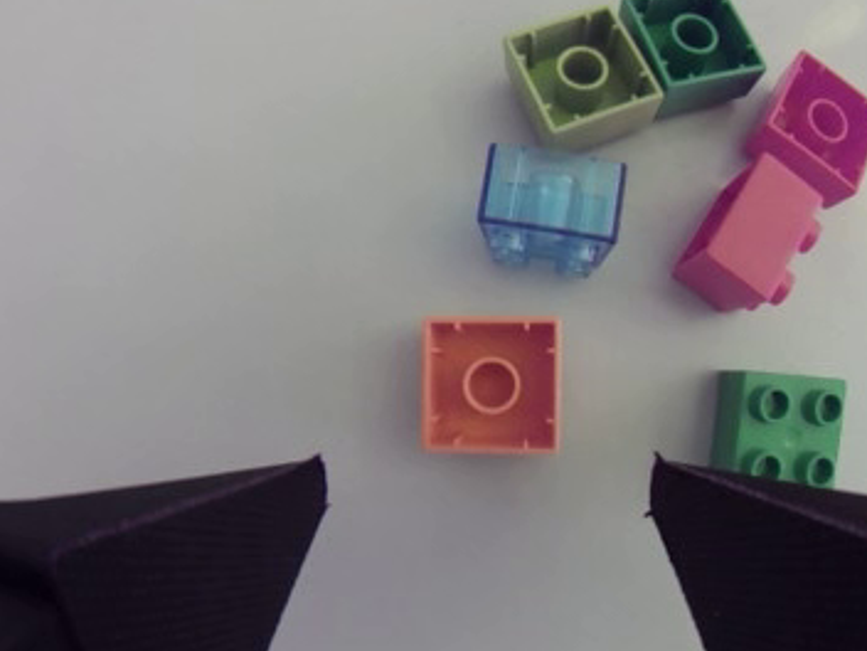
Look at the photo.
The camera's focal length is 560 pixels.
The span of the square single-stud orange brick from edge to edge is 1.2 in.
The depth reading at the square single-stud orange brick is 5.1 in.
